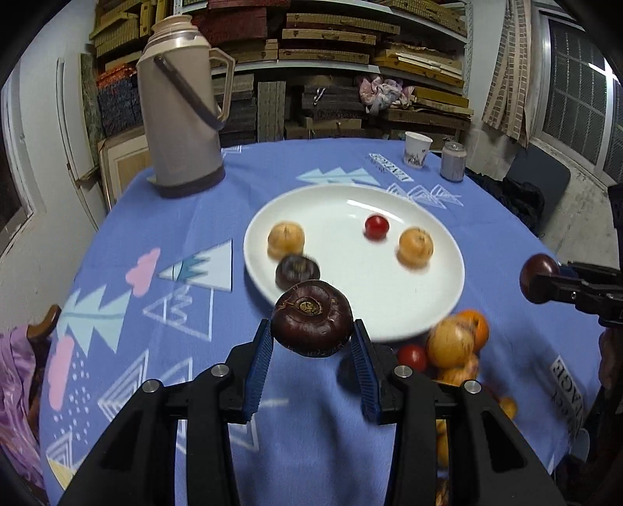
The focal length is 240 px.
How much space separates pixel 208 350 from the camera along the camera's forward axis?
0.20 m

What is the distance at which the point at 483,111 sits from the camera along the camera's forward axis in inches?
44.01

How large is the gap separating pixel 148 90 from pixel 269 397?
1.601 ft

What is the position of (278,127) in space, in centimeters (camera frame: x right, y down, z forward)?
(-20.6, -82.6, 125.9)

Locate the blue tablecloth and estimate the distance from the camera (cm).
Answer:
[155, 331], 20.5 cm

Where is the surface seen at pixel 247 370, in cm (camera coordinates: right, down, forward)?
(-2.4, 3.9, 8.0)

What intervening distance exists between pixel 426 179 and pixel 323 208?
31.1cm

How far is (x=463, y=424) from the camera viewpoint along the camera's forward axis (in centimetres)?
5.0

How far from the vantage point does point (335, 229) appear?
1.047ft

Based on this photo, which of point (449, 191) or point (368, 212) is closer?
point (368, 212)

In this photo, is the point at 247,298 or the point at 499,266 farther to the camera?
the point at 499,266

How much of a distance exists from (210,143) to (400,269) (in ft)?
1.32

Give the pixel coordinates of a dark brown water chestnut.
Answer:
(311, 329)

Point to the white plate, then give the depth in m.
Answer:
[389, 311], 0.228 m

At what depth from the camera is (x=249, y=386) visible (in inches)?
2.95

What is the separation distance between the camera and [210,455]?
41 mm

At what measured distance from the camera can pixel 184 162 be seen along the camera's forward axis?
1.226 ft

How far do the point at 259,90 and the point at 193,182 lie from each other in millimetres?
1065

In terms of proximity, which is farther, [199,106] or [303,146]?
[303,146]

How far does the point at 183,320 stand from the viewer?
0.22 m
